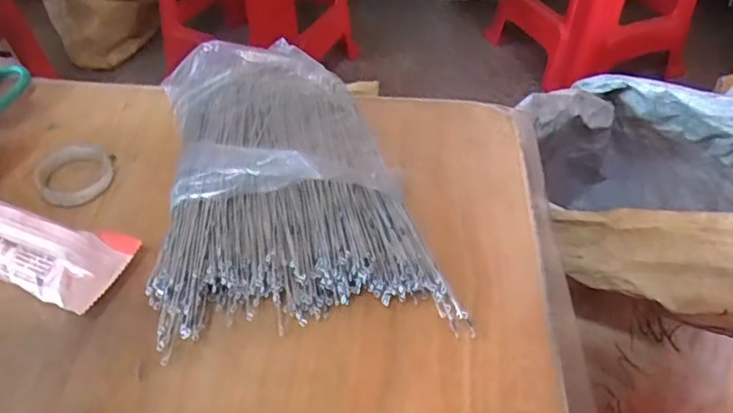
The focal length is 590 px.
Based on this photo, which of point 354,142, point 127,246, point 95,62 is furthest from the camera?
point 95,62

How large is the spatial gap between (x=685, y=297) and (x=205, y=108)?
0.358m

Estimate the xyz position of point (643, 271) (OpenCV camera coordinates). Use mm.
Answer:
(201, 47, 428)

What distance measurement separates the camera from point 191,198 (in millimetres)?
338

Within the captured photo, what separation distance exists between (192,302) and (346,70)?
4.969 ft

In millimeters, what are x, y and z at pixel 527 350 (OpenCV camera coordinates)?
(82, 74, 304)

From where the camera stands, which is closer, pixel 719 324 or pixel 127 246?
pixel 127 246

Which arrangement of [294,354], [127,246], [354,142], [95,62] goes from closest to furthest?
[294,354] → [127,246] → [354,142] → [95,62]

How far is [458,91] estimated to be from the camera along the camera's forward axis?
1664 millimetres

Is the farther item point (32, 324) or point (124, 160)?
point (124, 160)

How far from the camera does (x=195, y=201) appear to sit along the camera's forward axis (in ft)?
1.106

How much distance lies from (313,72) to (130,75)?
1.448 m

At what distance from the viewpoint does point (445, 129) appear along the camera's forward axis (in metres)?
0.431

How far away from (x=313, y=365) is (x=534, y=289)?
129mm

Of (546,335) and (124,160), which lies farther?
(124,160)

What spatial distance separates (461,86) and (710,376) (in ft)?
4.042

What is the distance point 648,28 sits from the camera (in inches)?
58.87

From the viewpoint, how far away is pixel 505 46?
165.1 cm

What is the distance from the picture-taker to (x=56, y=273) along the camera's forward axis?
311 mm

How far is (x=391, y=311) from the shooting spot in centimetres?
31.7

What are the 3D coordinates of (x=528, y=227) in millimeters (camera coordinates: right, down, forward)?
(99, 13, 362)

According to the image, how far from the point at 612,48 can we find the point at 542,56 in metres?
0.173

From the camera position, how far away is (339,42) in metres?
1.699
